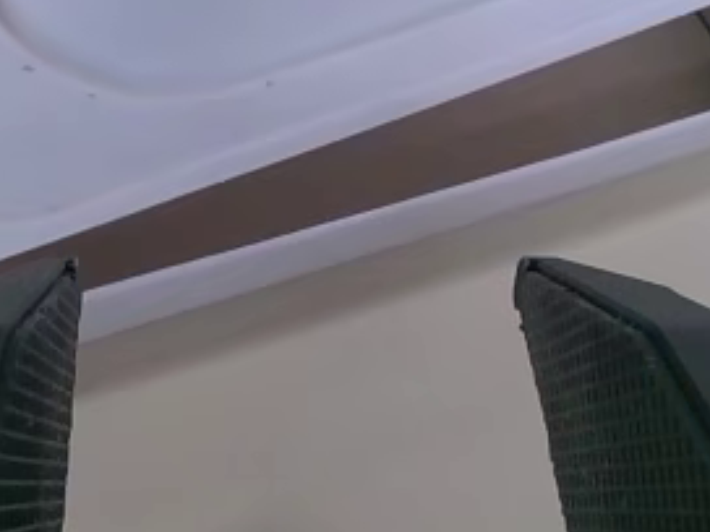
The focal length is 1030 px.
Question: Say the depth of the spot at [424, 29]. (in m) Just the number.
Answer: 0.164

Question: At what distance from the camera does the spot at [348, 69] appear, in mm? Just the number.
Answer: 159

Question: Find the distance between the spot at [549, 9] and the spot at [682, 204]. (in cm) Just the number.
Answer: 4.1

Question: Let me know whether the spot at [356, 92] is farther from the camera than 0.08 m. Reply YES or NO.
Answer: YES

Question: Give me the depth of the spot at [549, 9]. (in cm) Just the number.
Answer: 17.1

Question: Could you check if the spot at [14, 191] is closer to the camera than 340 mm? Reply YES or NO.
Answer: YES

